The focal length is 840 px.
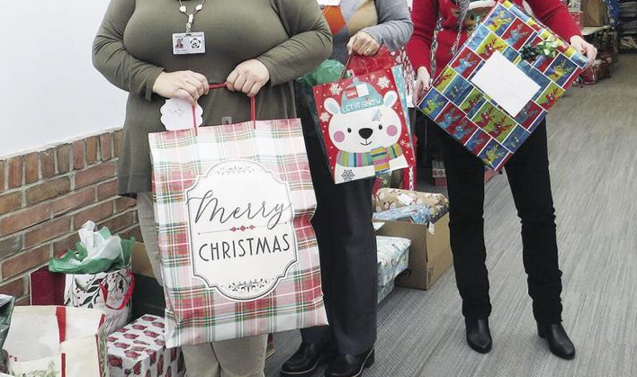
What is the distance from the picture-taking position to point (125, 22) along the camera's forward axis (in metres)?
2.05

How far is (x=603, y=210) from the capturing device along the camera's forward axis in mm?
4579

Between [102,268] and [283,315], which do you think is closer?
[283,315]

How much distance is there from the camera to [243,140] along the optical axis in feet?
6.26

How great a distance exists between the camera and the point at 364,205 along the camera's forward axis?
2386 mm

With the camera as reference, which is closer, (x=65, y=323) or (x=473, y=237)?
(x=65, y=323)

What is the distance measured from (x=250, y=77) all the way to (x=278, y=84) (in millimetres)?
139

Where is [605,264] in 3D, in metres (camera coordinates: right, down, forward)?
(1.24, 0.33, 3.64)

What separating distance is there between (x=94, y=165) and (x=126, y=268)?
15.2 inches

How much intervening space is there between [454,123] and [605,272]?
1.49 m

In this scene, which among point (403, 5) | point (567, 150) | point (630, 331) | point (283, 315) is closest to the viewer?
point (283, 315)

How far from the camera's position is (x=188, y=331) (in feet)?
6.04

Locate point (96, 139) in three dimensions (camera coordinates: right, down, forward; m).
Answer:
(-0.69, -0.15, 2.65)

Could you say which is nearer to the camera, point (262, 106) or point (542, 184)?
point (262, 106)

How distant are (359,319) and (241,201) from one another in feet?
2.57

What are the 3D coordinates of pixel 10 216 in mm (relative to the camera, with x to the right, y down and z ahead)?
(-840, 75, 2325)

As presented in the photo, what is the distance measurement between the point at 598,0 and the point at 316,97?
1090 centimetres

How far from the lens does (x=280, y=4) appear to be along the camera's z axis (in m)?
2.05

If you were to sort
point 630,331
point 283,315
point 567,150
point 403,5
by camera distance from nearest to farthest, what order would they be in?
point 283,315
point 403,5
point 630,331
point 567,150

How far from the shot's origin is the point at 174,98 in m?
1.95

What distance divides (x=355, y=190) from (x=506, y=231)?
82.3 inches

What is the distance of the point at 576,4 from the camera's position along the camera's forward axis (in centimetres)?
1143

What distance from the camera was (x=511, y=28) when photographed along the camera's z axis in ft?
7.66
